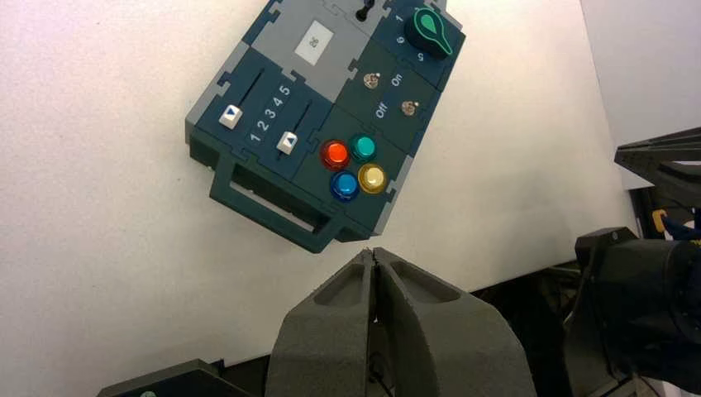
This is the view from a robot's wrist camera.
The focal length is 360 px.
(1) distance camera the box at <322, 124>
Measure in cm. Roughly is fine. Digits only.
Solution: 38
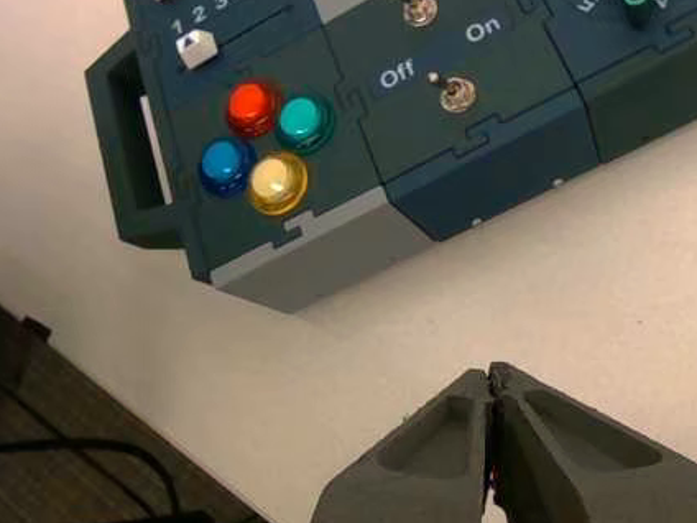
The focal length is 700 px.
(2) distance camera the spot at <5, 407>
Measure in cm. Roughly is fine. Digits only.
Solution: 154
